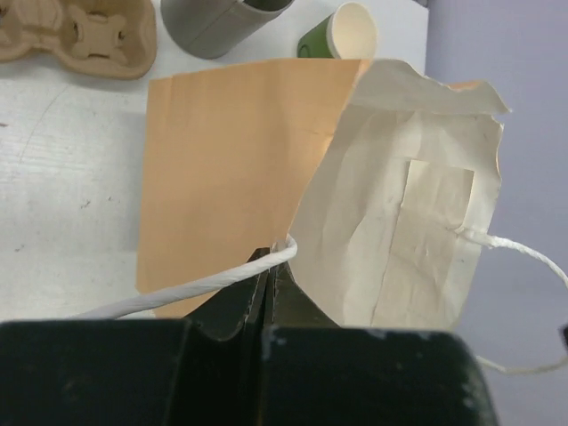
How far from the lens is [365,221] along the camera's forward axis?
0.821 feet

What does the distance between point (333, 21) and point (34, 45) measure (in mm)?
340

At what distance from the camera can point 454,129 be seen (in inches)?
7.89

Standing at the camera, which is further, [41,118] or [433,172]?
[41,118]

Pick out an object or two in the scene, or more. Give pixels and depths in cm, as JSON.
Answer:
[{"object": "cardboard cup carrier", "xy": [79, 36], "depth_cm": 37.5}]

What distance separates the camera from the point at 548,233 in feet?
1.925

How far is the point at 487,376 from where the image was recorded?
2.184ft

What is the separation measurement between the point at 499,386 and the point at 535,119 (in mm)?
490

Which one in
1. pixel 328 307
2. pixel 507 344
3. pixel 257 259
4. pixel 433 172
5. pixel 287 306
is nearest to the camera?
pixel 287 306

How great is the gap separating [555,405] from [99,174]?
78.0 centimetres

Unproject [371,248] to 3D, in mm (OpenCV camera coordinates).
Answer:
(62, 25, 250)

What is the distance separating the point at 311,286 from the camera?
0.862 feet

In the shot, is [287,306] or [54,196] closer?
[287,306]

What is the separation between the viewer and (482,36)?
676 millimetres

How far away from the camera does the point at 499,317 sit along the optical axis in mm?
651

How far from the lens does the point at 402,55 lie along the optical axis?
699 millimetres

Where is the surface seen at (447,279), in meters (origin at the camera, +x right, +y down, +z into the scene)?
(0.099, 0.041, 0.212)

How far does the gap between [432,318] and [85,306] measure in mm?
385
